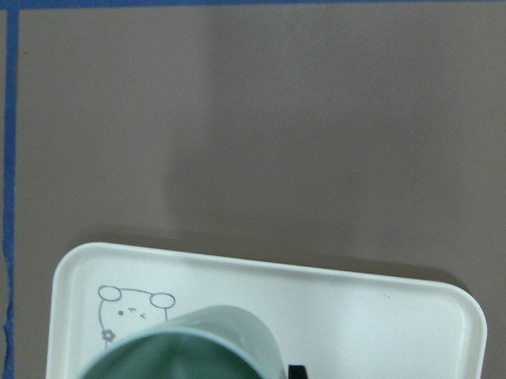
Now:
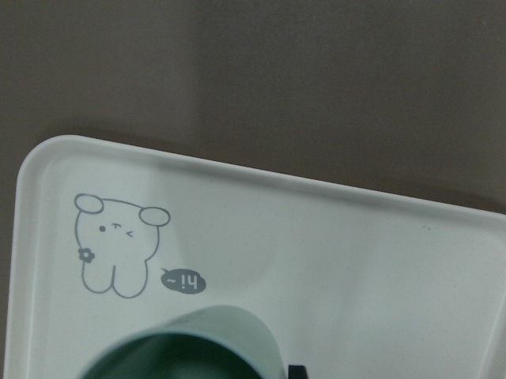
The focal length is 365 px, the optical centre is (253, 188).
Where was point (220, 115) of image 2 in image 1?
[210, 216]
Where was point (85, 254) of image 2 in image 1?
[108, 335]
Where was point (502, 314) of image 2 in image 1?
[461, 369]
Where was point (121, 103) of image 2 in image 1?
[132, 212]
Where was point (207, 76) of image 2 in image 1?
[198, 187]
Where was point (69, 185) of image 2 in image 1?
[93, 280]
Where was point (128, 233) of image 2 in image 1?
[142, 315]
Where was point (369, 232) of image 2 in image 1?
[339, 304]
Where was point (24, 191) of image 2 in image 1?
[58, 287]
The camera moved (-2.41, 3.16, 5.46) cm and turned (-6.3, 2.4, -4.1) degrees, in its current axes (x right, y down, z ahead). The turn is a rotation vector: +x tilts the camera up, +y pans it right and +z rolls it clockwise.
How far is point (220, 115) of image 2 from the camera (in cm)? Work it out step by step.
Same point in image 1: (210, 216)
Lens distortion: small
With the camera's turn undone = (210, 216) rotated by (6.3, -2.4, 4.1) degrees = (194, 172)
Shift in y = 172 - 115 = 57 px
Pixels from centre = 172 - 188 = -16 px
Depth = (focal length * move down - pixels from centre * move ahead) / shift = (365 * 3.16 - (-16) * 5.46) / 57 = (1153.4 - (-87.36)) / 57 = 1240.76 / 57 = 21.8 cm
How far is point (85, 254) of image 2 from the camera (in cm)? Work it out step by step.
Same point in image 1: (108, 335)
Lens distortion: small
With the camera's turn undone = (108, 335) rotated by (6.3, -2.4, 4.1) degrees = (87, 281)
Shift in y = 281 - 254 = 27 px
Pixels from centre = 281 - 188 = 93 px
Depth = (focal length * move down - pixels from centre * move ahead) / shift = (365 * 3.16 - 93 * 5.46) / 27 = (1153.4 - 507.78) / 27 = 645.62 / 27 = 23.9 cm
